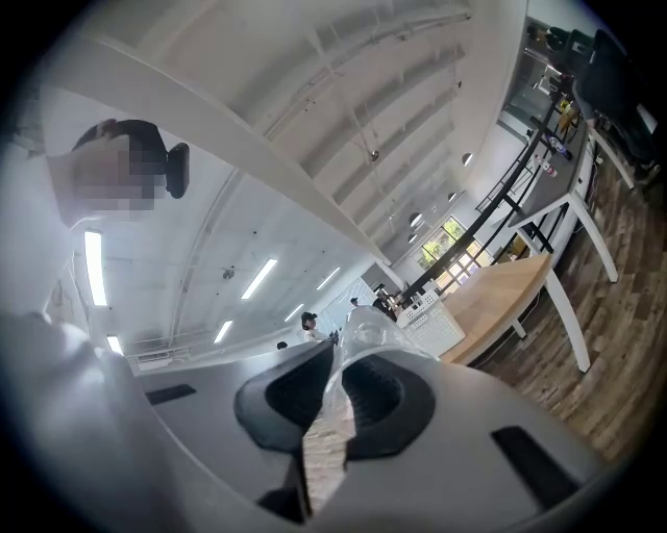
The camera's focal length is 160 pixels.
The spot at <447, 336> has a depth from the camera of 0.52 m.
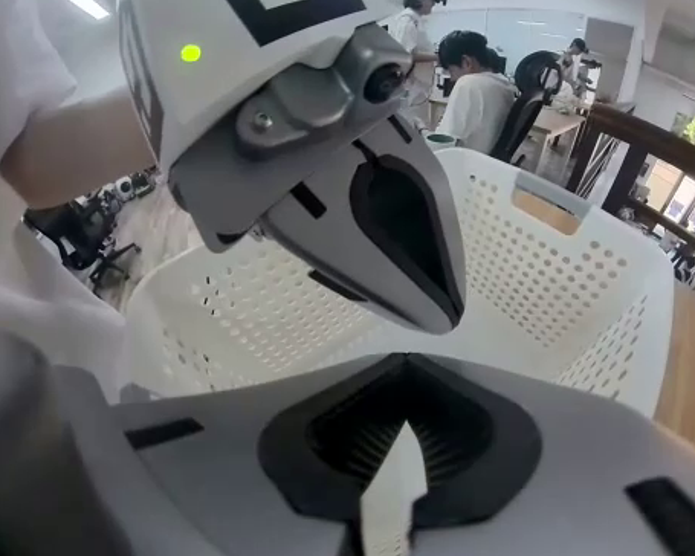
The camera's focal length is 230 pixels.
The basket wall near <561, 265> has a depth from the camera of 0.17 m.
